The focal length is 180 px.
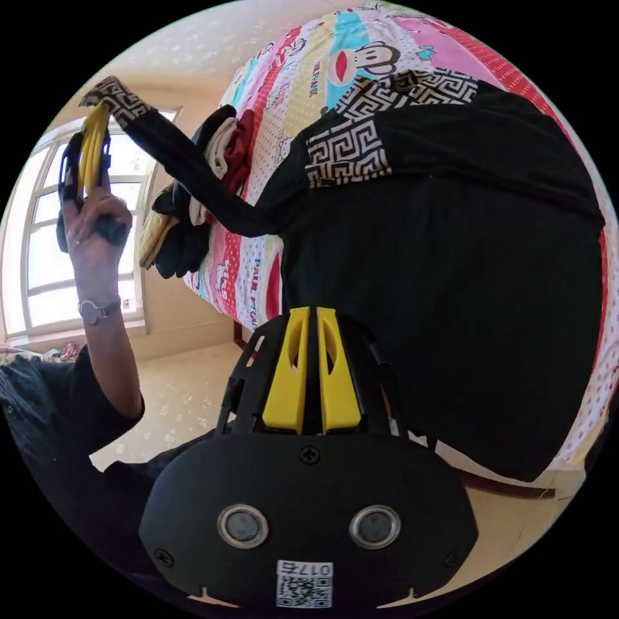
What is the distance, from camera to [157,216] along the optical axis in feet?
1.361

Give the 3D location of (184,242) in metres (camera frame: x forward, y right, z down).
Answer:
(0.546, -0.444, -0.267)

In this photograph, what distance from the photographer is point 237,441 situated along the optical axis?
47 mm

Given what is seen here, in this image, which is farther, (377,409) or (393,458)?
(377,409)

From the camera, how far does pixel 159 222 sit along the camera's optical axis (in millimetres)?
428

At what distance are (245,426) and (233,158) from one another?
0.559m

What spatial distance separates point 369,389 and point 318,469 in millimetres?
38

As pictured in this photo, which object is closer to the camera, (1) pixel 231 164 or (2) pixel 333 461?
(2) pixel 333 461

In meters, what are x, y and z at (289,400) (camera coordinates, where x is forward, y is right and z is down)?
(0.066, -0.006, 0.034)

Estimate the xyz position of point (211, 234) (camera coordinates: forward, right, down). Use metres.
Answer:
(0.579, -0.348, -0.298)

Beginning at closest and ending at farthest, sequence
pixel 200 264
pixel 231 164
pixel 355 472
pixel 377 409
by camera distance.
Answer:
pixel 355 472 < pixel 377 409 < pixel 231 164 < pixel 200 264

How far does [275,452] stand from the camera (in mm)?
45

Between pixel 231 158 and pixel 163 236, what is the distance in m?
0.347

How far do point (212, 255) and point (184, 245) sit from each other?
0.130 m

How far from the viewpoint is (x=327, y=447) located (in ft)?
0.150

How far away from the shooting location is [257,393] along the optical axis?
2.69 inches

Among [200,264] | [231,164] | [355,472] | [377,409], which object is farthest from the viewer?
[200,264]

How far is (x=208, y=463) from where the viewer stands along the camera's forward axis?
1.55 inches

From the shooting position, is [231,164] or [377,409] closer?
[377,409]

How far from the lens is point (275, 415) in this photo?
62 mm

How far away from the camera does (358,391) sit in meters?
0.069

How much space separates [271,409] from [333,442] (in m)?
0.027
